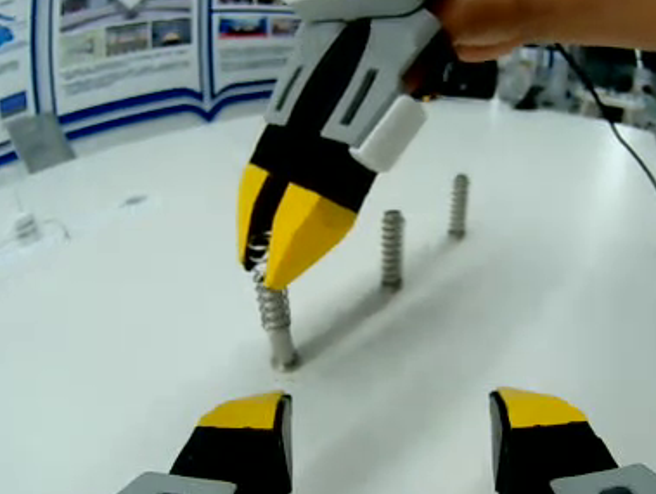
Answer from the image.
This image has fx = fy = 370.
Q1. For the spring at (x=272, y=305) and the spot at pixel (x=601, y=207), which is farther from the camera? Format: JSON
A1. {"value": "spot at pixel (x=601, y=207)"}

Q2. Calculate the distance from the spot at pixel (x=199, y=134) to the spot at pixel (x=601, y=207). (in centimeters) Format: JSON
A2. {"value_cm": 89.4}

Q3. Can you tell me which is farther away, the spot at pixel (x=357, y=349) or the spot at pixel (x=192, y=7)? Format: JSON
A3. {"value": "spot at pixel (x=192, y=7)"}

Q4. How far from the camera would you say the spot at pixel (x=206, y=155) is? (in centimeters) Format: JSON
A4. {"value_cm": 67.6}

Q5. Depth comparison between the spot at pixel (x=199, y=134) and the spot at pixel (x=113, y=380): which is farther? Format: JSON
A5. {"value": "spot at pixel (x=199, y=134)"}

Q6. Report the depth value at the spot at pixel (x=651, y=326). (in centimeters) Format: JSON
A6. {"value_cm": 18.1}

